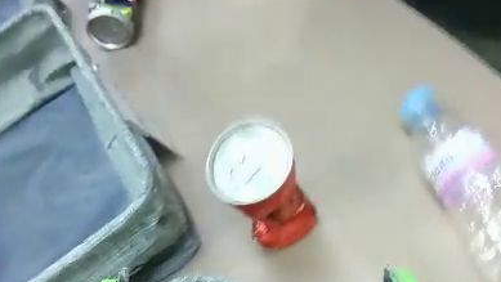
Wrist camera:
If you stood where the camera is, facing the same way, which way, right or left, would you turn your head to look straight at the blue-capped bottle located at (x=466, y=178)? Right.
If the image were cropped to keep only x < width / 2, would the blue-capped bottle located at (x=466, y=178) be cut out? Yes.
